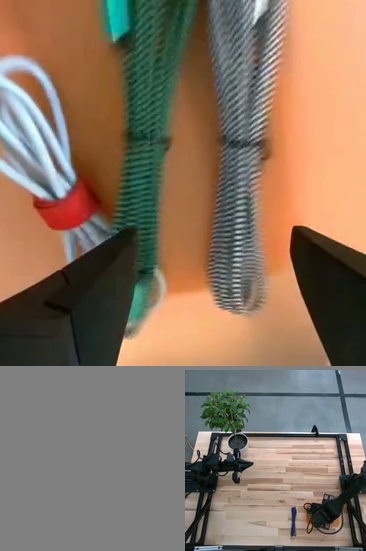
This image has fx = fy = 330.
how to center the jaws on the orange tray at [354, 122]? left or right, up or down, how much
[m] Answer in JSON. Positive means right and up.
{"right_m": 0.057, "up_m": 0.032}
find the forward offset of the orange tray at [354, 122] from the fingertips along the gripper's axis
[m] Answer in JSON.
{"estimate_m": 0.037}
